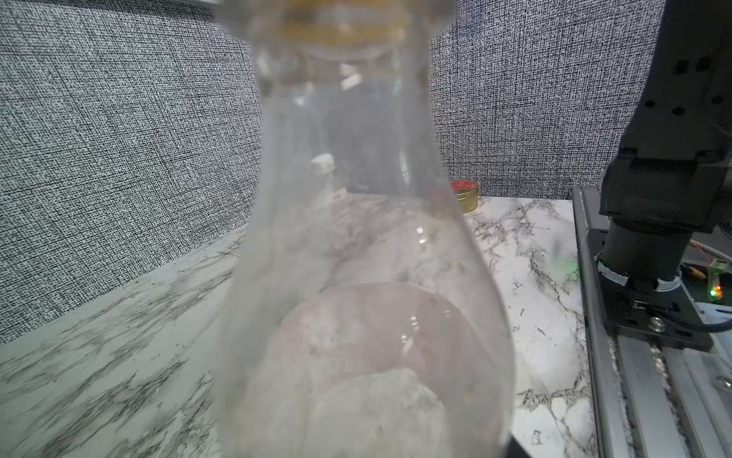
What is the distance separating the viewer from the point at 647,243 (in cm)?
25.9

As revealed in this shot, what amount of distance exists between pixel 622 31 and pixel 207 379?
75.4 centimetres

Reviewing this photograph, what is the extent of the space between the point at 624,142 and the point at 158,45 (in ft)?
2.500

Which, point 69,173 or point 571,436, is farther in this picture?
point 69,173

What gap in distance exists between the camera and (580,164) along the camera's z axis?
0.523m

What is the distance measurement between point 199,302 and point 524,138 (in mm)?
677

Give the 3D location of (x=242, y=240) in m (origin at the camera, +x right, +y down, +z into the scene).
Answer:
(-0.294, 0.016, 0.571)

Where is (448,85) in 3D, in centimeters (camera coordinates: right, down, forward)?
(16.7, -31.3, 58.2)

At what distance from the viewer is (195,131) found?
0.574 m

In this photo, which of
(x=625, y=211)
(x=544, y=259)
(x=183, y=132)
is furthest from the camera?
(x=183, y=132)

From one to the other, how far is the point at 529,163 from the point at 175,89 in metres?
0.775

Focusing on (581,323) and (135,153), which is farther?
(135,153)

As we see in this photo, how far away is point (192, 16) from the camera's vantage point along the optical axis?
0.544 metres

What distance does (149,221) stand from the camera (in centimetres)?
53.0

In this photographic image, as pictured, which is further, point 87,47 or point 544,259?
point 87,47

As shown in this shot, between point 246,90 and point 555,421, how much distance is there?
0.798m

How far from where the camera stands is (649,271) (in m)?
0.270

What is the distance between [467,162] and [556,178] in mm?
189

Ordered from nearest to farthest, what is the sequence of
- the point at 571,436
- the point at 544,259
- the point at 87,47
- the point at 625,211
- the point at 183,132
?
1. the point at 571,436
2. the point at 625,211
3. the point at 544,259
4. the point at 87,47
5. the point at 183,132

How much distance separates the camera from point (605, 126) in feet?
1.568

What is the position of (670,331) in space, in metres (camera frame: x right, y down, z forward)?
(0.265, 0.082, 0.229)

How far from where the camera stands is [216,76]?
1.944 ft

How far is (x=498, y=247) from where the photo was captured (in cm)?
39.8
